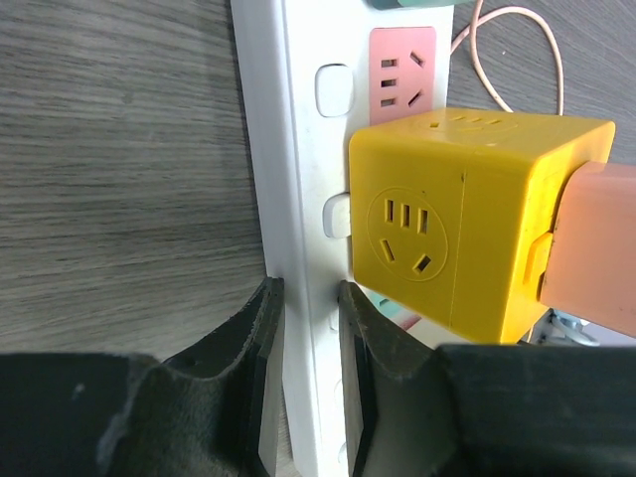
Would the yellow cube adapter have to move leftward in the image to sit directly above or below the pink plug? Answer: no
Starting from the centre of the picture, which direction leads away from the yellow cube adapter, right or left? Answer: left
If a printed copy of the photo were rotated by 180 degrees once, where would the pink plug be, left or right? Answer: left
